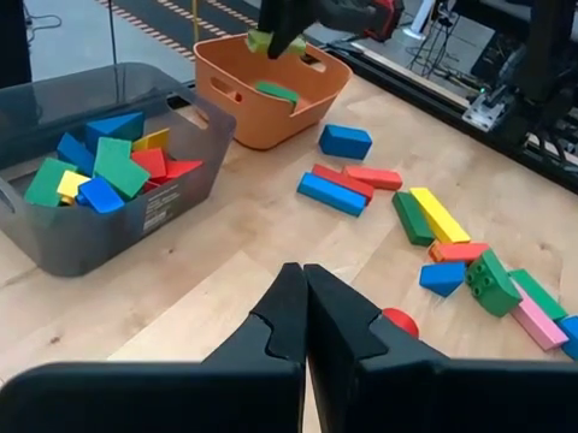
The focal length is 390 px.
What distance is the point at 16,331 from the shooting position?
0.244m

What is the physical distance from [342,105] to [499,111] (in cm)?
31.8

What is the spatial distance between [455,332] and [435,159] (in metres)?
0.316

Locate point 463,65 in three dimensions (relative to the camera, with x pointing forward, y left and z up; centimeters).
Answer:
(362.5, -155.8, 136.1)

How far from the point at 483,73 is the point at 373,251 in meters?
3.872

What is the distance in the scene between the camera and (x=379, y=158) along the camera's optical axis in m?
0.560

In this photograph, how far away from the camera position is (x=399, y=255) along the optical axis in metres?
0.419

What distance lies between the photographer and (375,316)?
7.4 cm

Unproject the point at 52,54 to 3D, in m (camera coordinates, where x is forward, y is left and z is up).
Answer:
(2.032, 1.293, 0.886)

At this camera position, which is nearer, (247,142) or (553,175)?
(247,142)

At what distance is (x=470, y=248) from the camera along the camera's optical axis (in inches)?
16.84

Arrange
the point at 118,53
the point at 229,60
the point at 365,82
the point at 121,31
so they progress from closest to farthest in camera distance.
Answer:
1. the point at 229,60
2. the point at 365,82
3. the point at 118,53
4. the point at 121,31

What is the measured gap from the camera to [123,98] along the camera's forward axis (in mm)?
391

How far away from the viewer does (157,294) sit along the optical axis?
0.298 m

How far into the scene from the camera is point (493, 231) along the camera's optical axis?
20.00 inches

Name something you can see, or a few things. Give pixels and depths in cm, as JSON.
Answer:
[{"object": "orange bin", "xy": [264, 102], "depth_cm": 42.0}]

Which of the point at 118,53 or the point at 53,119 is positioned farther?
the point at 118,53

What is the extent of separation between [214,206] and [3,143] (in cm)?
19.2
